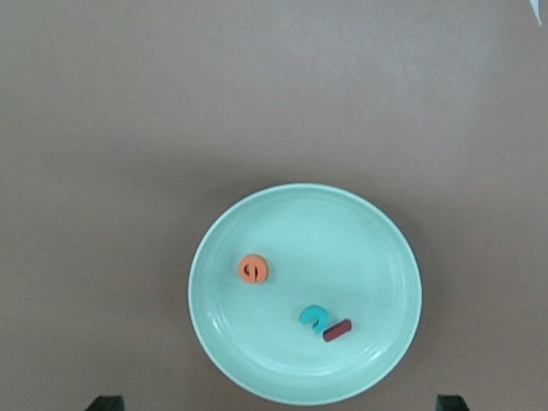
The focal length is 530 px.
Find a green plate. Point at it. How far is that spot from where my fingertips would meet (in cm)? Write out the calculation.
Where the fingertips would meet: pixel (281, 406), depth ≈ 16.4 cm
Green plate: pixel (339, 257), depth ≈ 45.8 cm
Forward = object depth - fingertip depth = 45.8 - 16.4 = 29.4 cm
Right of the fingertips ≈ 3.2 cm
Down from the fingertips ≈ -2.0 cm
Total distance = √(forward² + right² + down²) = √(29.4² + 3.2² + (-2.0)²) = 29.6 cm
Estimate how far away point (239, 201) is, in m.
0.457
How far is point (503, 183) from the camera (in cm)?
45.0
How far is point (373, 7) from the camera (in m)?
0.425
